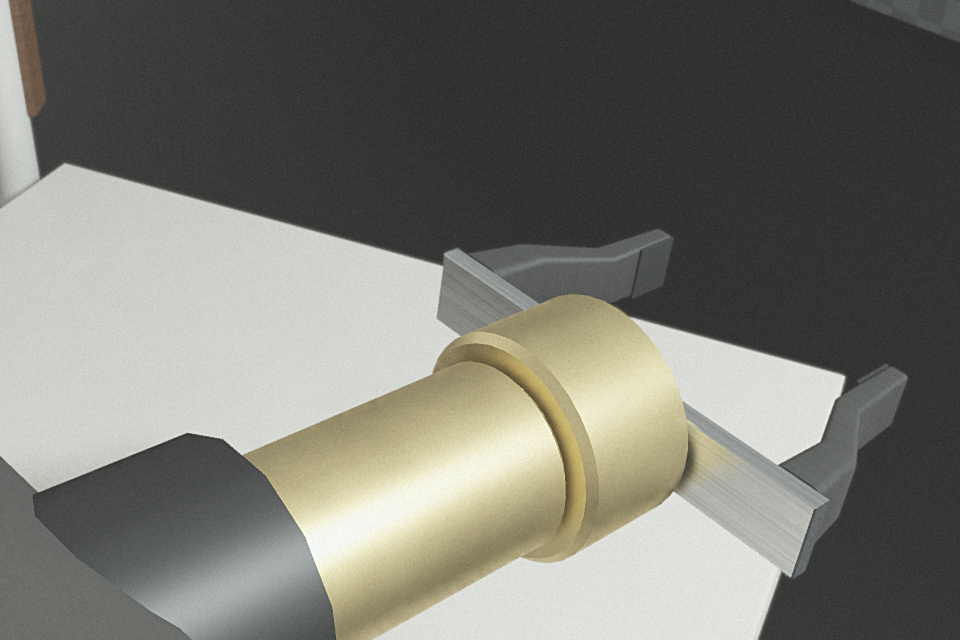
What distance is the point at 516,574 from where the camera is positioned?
2.060 feet

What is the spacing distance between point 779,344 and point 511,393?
5.452ft

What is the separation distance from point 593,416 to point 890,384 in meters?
0.101

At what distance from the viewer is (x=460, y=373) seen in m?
0.335

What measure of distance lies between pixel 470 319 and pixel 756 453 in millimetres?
100

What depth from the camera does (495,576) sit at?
62.6 cm

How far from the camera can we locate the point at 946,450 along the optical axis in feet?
5.802

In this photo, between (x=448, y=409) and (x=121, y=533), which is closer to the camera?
(x=121, y=533)

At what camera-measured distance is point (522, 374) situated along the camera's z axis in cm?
33.5

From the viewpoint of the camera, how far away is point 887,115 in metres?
2.531

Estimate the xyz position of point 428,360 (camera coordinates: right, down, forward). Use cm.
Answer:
(-2.8, 2.2, 75.5)

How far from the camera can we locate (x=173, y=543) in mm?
264

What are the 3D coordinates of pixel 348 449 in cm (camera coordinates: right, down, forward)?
(-2.9, 2.8, 30.4)

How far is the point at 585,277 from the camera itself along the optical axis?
421mm

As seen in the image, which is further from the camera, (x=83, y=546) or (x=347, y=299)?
(x=347, y=299)

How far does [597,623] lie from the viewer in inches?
23.86

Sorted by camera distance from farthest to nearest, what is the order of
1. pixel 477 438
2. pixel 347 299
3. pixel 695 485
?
pixel 347 299 > pixel 695 485 > pixel 477 438

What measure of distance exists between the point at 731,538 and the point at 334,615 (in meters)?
0.395

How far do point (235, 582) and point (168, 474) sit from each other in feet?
0.091

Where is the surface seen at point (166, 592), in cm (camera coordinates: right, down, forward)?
(-5.8, 5.1, 25.8)

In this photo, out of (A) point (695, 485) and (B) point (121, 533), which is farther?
(A) point (695, 485)

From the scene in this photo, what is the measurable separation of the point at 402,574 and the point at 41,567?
83mm

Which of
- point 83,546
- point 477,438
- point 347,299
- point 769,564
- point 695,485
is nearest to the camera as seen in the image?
point 83,546
